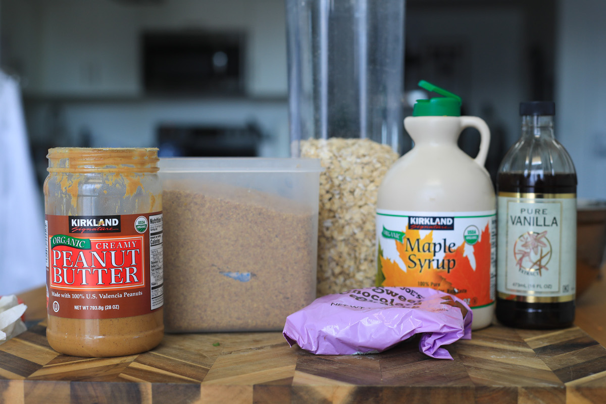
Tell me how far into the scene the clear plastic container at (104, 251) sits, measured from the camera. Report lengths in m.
0.585 m
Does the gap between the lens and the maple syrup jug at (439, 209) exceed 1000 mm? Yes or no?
no
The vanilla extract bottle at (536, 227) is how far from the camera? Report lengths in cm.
66.6 cm
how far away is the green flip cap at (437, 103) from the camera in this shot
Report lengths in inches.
26.3 in
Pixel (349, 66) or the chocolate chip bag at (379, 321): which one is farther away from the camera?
pixel (349, 66)
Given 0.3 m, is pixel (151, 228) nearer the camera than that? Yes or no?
no
